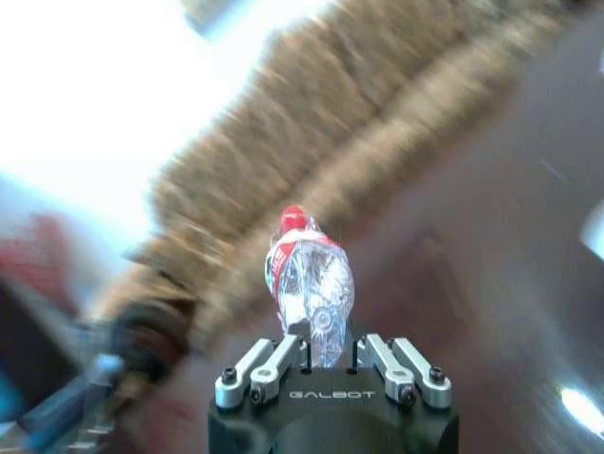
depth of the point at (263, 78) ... 1.4 meters
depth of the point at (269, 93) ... 1.4 meters
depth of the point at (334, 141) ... 1.4 meters
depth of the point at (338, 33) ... 1.4 meters
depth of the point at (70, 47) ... 1.6 meters
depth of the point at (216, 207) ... 1.5 meters
